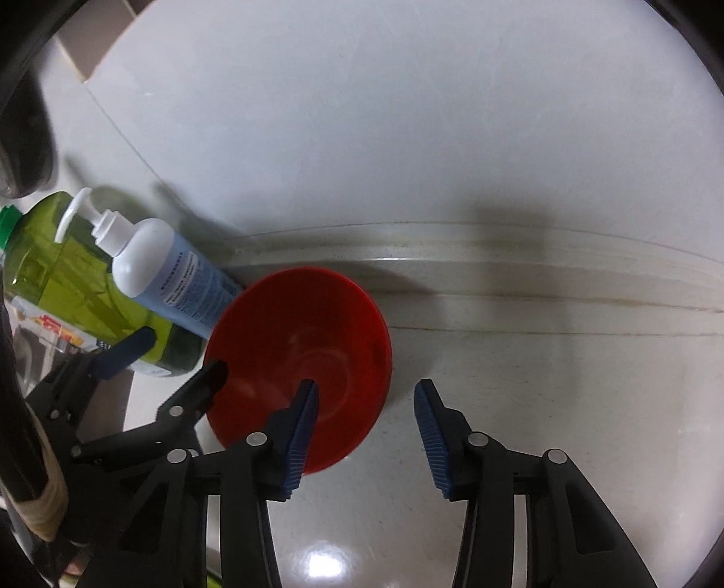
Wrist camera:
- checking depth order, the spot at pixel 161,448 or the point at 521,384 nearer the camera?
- the spot at pixel 161,448
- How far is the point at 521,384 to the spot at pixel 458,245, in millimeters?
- 105mm
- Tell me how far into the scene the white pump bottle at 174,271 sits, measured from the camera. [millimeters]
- 157mm
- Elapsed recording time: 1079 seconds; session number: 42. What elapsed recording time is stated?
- 1079 seconds
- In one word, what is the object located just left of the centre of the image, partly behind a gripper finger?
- Bowl
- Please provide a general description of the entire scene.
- A red bowl rests on a pale, glossy surface in front of a white wall. To its left are a bottle with a white pump top and a larger bottle of translucent green liquid. Dark gripper fingers extend into view from the bottom and the lower left.
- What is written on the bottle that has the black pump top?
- The pump top is white, not black.
